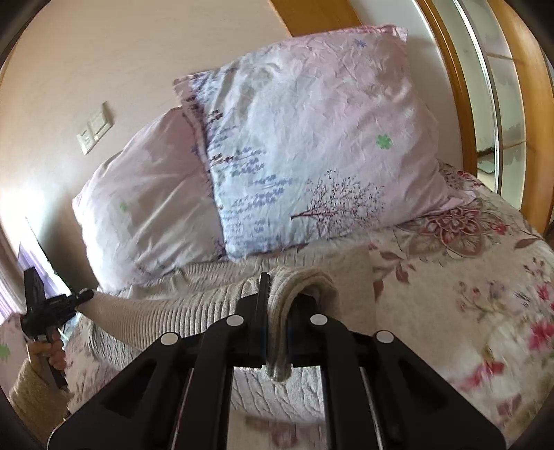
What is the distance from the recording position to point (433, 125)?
0.28 meters

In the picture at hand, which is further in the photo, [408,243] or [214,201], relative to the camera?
[214,201]

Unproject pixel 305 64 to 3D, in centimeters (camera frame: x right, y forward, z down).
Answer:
(4.9, 27.9, -26.7)

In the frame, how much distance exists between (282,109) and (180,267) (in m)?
0.38

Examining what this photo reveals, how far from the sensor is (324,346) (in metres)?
0.07

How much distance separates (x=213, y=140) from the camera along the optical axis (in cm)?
35.9

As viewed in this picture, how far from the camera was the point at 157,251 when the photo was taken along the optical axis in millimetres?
417

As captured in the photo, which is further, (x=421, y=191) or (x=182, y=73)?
(x=182, y=73)

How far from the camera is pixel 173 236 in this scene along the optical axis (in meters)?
0.41

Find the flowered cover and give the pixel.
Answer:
[485, 294]

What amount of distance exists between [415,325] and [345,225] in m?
0.18

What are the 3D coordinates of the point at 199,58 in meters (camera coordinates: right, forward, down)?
(-0.173, 0.349, -0.376)

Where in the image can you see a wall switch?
(95,128)

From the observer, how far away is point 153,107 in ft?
1.34

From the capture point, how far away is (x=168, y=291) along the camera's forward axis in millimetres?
402

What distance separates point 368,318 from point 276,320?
16.0 cm

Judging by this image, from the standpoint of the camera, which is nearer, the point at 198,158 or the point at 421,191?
the point at 421,191

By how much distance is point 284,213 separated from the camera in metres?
0.33

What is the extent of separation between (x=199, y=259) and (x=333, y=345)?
41.2 centimetres

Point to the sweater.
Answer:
(194, 305)
